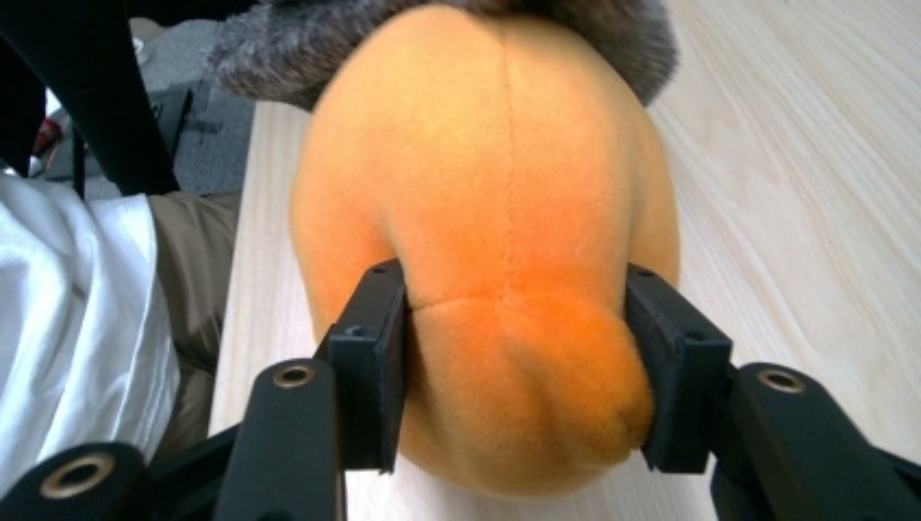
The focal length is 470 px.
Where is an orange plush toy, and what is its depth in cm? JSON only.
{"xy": [489, 218], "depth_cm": 8.2}
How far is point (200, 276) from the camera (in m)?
0.312
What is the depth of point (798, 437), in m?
0.055
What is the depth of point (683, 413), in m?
0.075
